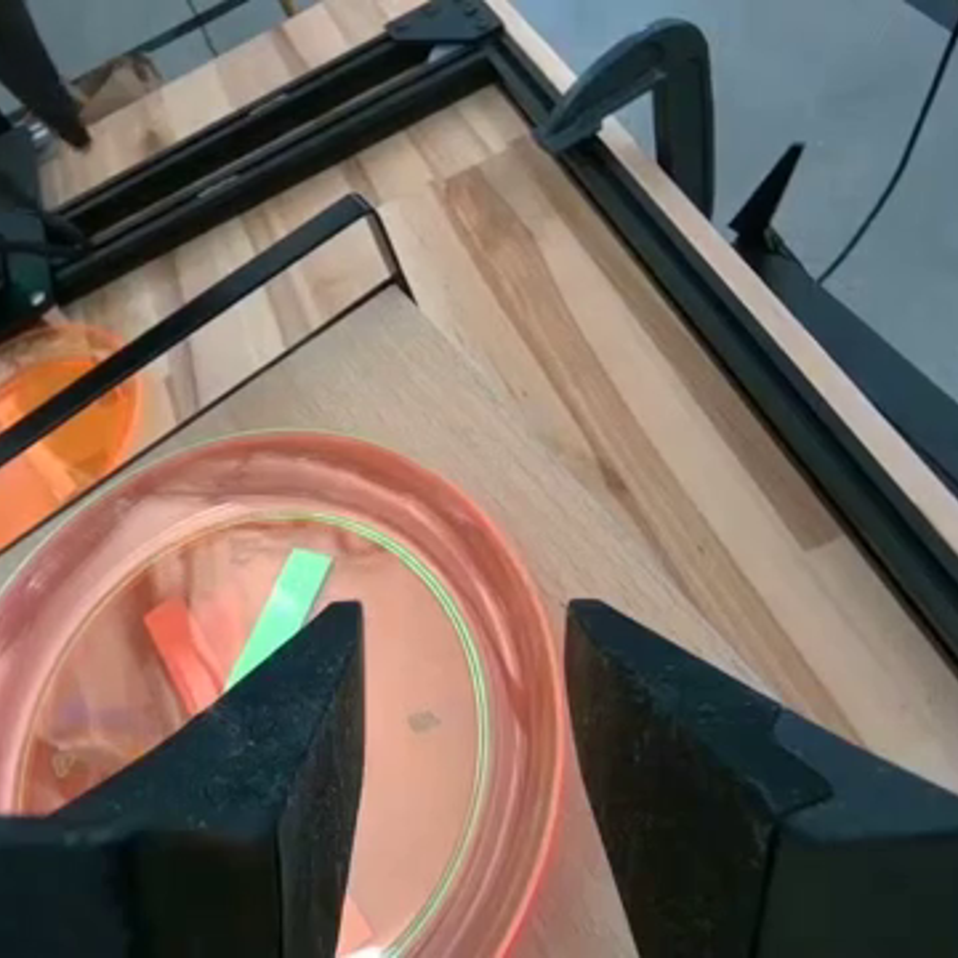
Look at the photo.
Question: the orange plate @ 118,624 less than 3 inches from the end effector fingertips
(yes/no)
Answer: no

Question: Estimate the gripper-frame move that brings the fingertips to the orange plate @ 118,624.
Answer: left: 3.3 inches, down: 2.3 inches and forward: 4.1 inches

